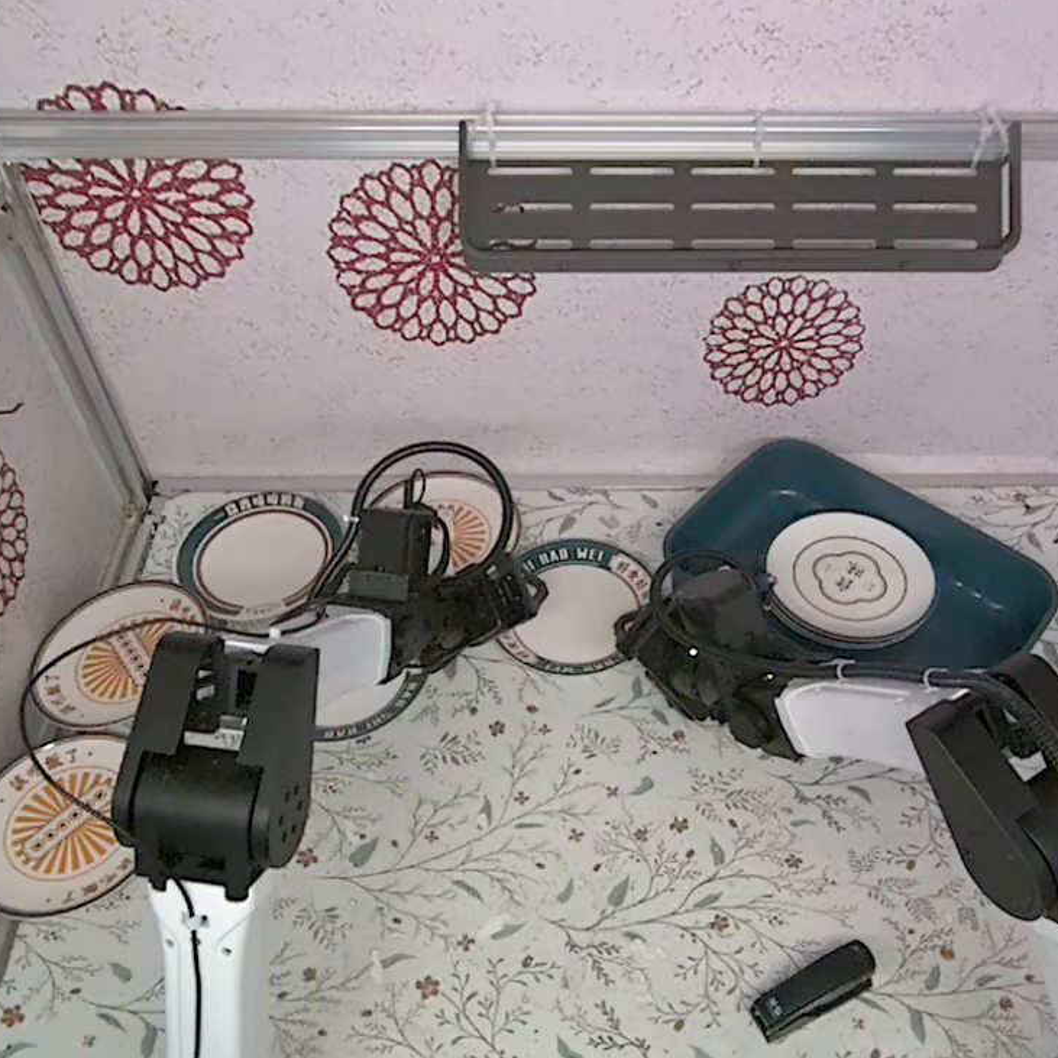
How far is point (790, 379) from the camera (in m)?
1.202
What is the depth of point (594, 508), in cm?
123.2
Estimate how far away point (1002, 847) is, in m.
0.588
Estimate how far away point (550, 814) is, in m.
0.977
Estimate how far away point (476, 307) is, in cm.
111.9
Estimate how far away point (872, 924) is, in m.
0.913
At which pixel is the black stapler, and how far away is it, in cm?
(856, 961), 84.9 cm
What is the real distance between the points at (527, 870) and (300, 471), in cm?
58.9
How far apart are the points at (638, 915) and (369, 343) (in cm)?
64.6
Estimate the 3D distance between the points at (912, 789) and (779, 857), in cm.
14.8
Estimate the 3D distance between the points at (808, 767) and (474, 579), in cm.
35.8
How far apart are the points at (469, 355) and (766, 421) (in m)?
0.348
